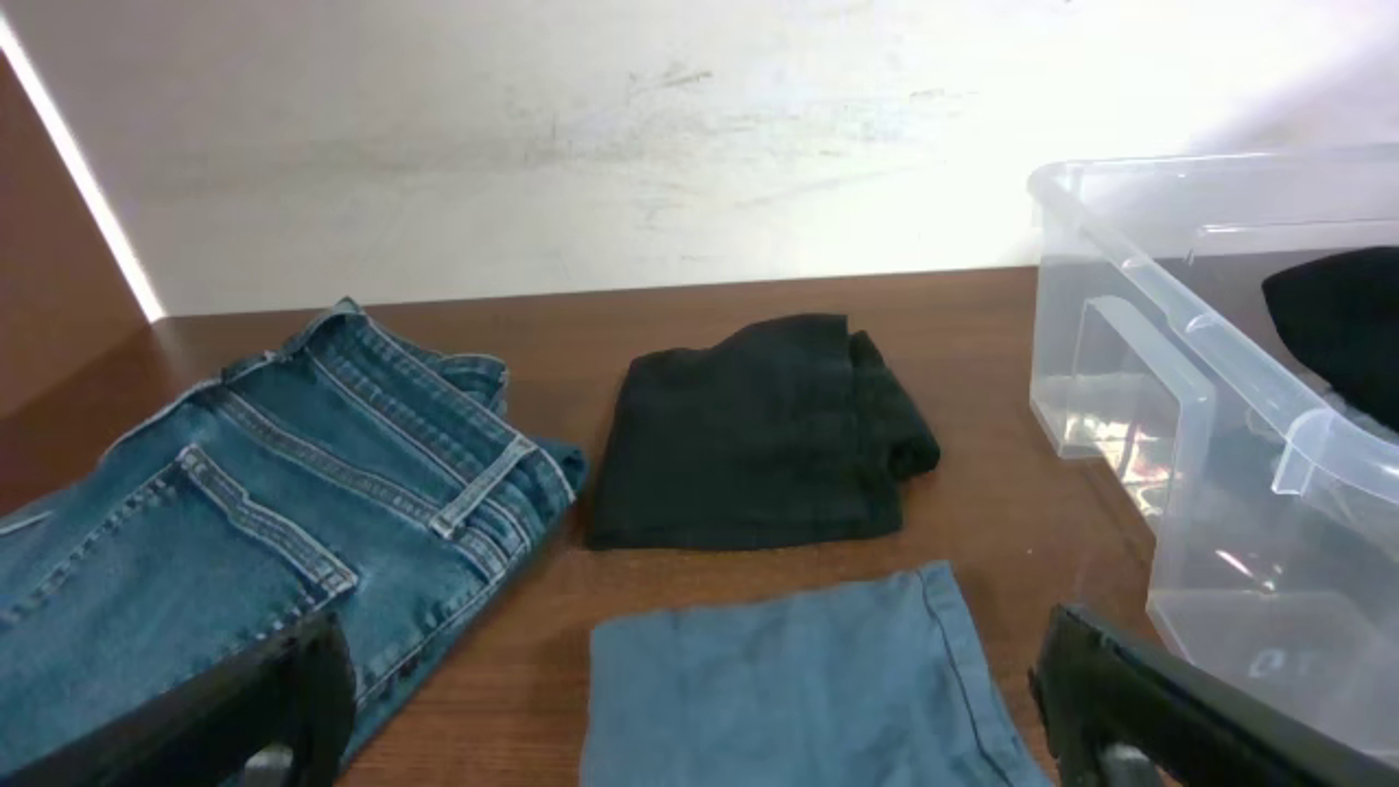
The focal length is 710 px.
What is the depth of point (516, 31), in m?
0.53
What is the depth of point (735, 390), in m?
0.44
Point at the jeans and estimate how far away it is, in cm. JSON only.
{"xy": [241, 545], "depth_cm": 31.6}
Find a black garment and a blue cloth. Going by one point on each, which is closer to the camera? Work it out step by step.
Black garment: pixel (753, 438), depth ≈ 39.8 cm
Blue cloth: pixel (790, 689), depth ≈ 23.5 cm
Depths: 23.5 < 39.8
Closer: blue cloth
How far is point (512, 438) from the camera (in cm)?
36.2
